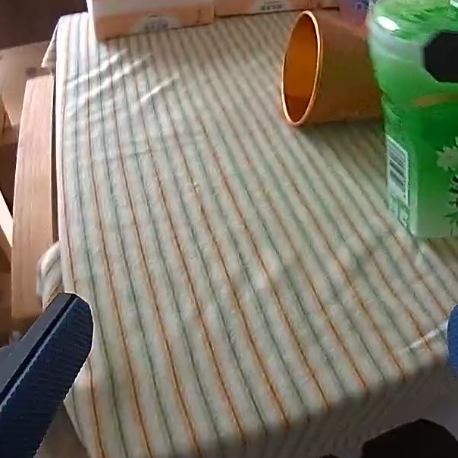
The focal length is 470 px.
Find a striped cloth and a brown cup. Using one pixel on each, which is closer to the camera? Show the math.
Striped cloth: at (270, 319), depth ≈ 19.8 cm
Brown cup: at (329, 83), depth ≈ 26.4 cm
Comparison: 19.8 < 26.4
Closer: striped cloth
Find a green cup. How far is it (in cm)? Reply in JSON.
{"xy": [443, 128], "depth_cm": 18.3}
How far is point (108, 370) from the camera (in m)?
0.17
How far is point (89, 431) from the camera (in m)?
0.15
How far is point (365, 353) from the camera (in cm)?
18.7
